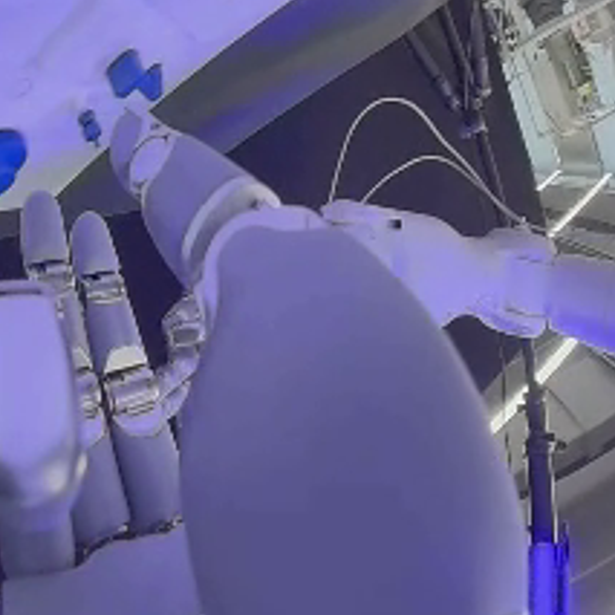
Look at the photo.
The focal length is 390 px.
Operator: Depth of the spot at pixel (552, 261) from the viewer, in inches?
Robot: 20 in or so.
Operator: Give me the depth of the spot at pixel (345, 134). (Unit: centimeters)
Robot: I'd estimate 70 cm.
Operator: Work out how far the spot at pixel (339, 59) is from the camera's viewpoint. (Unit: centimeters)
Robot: Its depth is about 56 cm.
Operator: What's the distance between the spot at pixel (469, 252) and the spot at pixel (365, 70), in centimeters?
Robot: About 38 cm, straight-line.
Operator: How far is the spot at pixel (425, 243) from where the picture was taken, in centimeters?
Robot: That's 41 cm.
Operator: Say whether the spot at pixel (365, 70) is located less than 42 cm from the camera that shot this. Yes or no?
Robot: No
